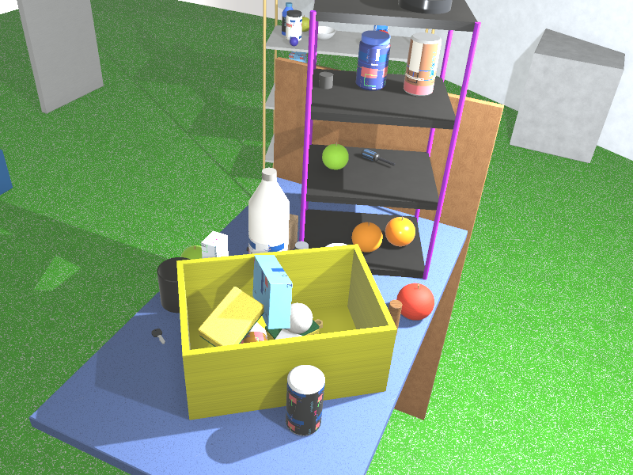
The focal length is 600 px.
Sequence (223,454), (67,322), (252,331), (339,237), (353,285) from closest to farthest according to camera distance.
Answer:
(223,454)
(252,331)
(353,285)
(339,237)
(67,322)

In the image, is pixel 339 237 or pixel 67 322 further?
pixel 67 322

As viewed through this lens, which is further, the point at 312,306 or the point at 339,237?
the point at 339,237

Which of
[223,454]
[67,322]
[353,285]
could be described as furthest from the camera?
[67,322]

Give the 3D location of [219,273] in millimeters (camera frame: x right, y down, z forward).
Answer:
(-199, 74, 1240)

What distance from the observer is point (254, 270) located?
1235mm

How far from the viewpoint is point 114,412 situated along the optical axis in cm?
111.2

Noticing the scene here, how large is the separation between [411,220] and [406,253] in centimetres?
15.6

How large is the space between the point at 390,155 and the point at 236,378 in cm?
72.5

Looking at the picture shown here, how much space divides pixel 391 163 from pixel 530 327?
142.0 cm

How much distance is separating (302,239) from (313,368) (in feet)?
1.382

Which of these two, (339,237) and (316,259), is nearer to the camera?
(316,259)

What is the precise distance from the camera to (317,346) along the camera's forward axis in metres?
1.068

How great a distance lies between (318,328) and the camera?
1.283 metres

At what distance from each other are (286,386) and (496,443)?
1251 mm

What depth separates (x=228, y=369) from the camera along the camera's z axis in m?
1.052

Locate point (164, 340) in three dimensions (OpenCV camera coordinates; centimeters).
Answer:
(-31.8, 21.6, 126.0)

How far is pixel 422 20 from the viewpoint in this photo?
1.120 m

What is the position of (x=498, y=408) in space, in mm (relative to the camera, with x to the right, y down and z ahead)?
(664, 624, 2194)

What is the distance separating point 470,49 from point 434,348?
1.069 meters

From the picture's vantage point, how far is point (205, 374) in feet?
3.437

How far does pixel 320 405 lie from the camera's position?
1.066 meters

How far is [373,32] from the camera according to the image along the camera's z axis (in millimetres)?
1311
